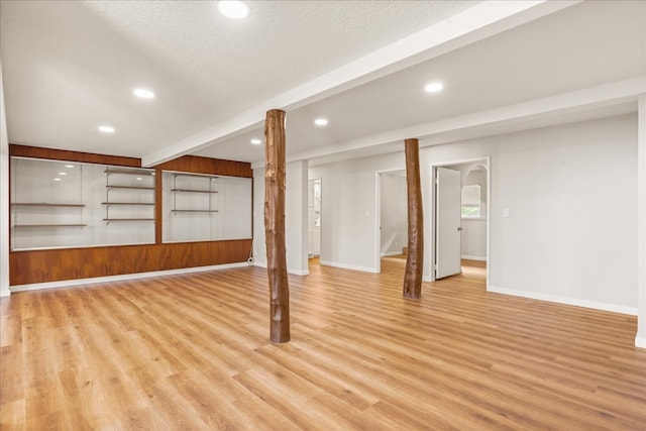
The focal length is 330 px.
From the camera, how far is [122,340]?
3186 millimetres

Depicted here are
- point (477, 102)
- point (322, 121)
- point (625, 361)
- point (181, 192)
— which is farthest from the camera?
point (181, 192)

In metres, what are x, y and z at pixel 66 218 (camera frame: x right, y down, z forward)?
(-4.68, 0.06, 6.03)

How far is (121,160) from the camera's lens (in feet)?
21.3

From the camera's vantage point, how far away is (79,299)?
4816mm

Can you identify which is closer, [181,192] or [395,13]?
[395,13]

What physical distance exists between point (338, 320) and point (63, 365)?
2526mm

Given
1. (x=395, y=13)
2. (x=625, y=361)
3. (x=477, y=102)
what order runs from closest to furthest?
(x=395, y=13)
(x=625, y=361)
(x=477, y=102)

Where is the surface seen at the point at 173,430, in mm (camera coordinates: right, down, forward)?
(-838, 1201, 1849)

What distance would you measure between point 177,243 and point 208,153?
6.55ft

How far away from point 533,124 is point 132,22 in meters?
4.70

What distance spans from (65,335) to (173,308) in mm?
1169

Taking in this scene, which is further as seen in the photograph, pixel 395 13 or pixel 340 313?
pixel 340 313

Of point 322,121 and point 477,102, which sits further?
point 322,121

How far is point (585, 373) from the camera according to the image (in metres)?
2.49

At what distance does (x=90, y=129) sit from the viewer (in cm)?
463

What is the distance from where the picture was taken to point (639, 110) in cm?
301

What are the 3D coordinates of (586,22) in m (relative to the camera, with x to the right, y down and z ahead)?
(1.68, -1.23, 2.11)

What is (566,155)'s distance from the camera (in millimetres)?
4469

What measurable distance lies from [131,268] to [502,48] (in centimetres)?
680

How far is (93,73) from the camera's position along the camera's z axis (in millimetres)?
2812

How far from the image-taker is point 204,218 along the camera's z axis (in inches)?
298

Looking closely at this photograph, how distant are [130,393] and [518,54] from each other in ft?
12.2
